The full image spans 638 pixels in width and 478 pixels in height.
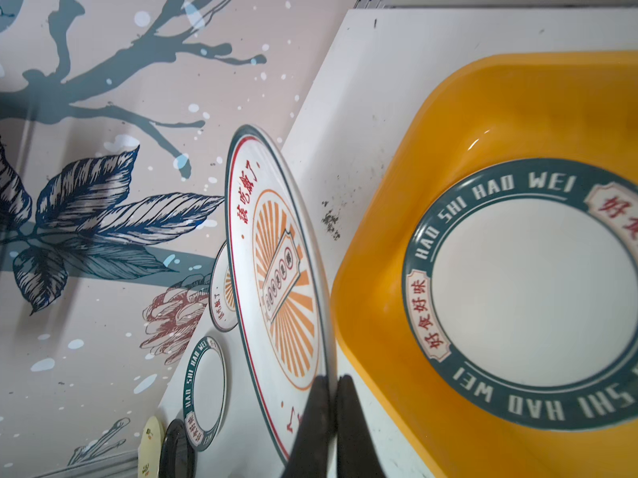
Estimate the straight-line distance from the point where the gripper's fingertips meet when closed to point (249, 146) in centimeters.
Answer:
13.1

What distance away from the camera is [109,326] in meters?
0.572

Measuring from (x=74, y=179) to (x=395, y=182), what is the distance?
478 mm

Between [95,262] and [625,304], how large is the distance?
673 millimetres

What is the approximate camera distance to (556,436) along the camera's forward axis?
167 mm

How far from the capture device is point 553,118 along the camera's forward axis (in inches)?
7.46

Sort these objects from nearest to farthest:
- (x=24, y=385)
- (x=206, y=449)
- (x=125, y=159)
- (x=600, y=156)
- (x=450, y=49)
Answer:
(x=600, y=156)
(x=450, y=49)
(x=125, y=159)
(x=206, y=449)
(x=24, y=385)

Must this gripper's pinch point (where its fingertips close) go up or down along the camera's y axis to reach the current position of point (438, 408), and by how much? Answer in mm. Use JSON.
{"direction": "down", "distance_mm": 71}

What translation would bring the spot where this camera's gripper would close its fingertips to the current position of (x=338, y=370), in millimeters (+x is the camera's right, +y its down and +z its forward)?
(20, 94, 218)

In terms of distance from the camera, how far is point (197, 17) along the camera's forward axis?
15.26 inches

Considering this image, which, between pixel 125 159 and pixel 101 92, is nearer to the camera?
pixel 101 92

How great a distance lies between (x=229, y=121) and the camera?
0.478 metres

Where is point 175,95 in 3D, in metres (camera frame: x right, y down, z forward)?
(-0.221, -0.209, 0.425)

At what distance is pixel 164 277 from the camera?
1.884 feet

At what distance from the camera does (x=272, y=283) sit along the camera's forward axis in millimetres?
179

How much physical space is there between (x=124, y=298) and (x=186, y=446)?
0.296m

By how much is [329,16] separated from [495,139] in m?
0.387

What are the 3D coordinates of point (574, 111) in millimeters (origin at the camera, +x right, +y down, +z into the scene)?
(176, -82, 173)

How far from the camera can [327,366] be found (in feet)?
0.287

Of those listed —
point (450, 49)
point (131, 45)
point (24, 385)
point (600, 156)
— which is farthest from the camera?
point (24, 385)

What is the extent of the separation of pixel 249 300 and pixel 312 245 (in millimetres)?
140

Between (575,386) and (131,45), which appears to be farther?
(131,45)

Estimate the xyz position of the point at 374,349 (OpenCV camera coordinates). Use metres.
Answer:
(0.050, 0.091, 0.237)

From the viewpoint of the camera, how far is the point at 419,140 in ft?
0.723

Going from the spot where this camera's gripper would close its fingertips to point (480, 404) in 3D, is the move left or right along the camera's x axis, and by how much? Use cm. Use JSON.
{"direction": "right", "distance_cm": 11.2}

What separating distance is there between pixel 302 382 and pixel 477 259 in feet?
0.543
